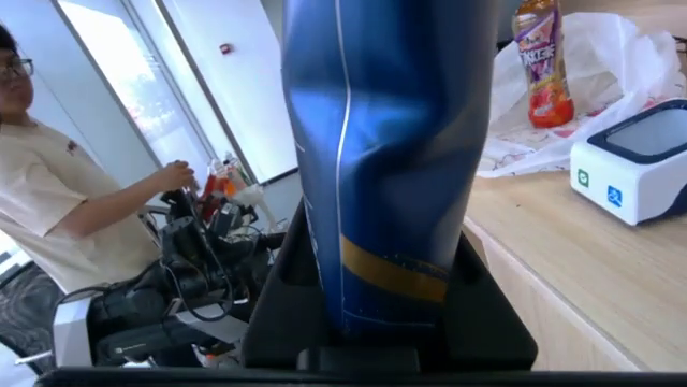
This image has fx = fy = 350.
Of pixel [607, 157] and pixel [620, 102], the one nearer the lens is pixel [607, 157].
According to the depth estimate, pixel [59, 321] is 599 millimeters from the camera.
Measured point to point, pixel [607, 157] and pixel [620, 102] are 157 millimeters apart.
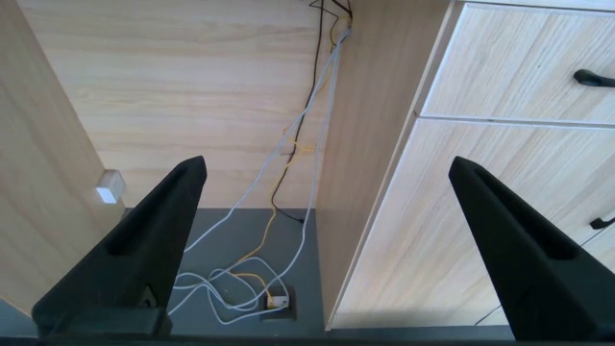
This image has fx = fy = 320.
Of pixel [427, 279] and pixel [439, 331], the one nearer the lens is pixel [427, 279].
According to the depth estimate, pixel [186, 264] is 1114 millimeters from the camera.
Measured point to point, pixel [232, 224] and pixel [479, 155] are 943 millimeters apart.
